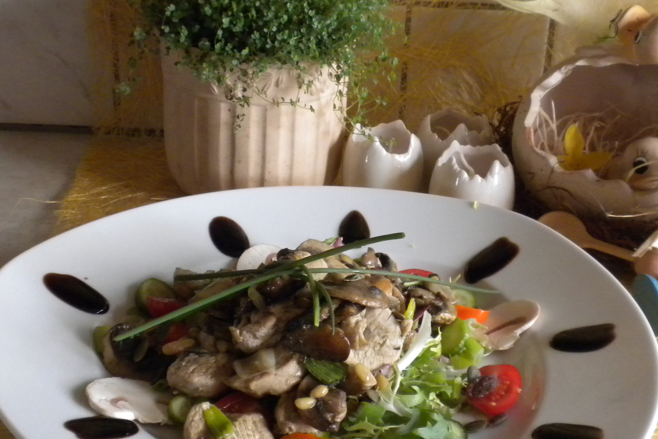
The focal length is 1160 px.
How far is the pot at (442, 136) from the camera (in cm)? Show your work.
Opposite edges: (423, 170), (491, 127)
True span ≈ 5.3 cm
Span in the image = √((491 − 423)² + (170 − 127)²) = 80 px
Distance = focal length × true span ÷ span in the image = 1160 × 5.3 ÷ 80 = 76.8 cm
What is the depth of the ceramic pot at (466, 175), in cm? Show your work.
Opposite edges: (431, 172), (514, 190)
True span ≈ 5.2 cm
Span in the image = √((514 − 431)² + (190 − 172)²) = 85 px
Distance = focal length × true span ÷ span in the image = 1160 × 5.2 ÷ 85 = 71.0 cm
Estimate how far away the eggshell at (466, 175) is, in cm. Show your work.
Opposite edges: (434, 165), (515, 182)
True span ≈ 5.1 cm
Span in the image = √((515 − 434)² + (182 − 165)²) = 83 px
Distance = focal length × true span ÷ span in the image = 1160 × 5.1 ÷ 83 = 71.3 cm
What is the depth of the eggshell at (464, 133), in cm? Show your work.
Opposite edges: (424, 171), (491, 128)
True span ≈ 5.2 cm
Span in the image = √((491 − 424)² + (171 − 128)²) = 80 px
Distance = focal length × true span ÷ span in the image = 1160 × 5.2 ÷ 80 = 75.4 cm
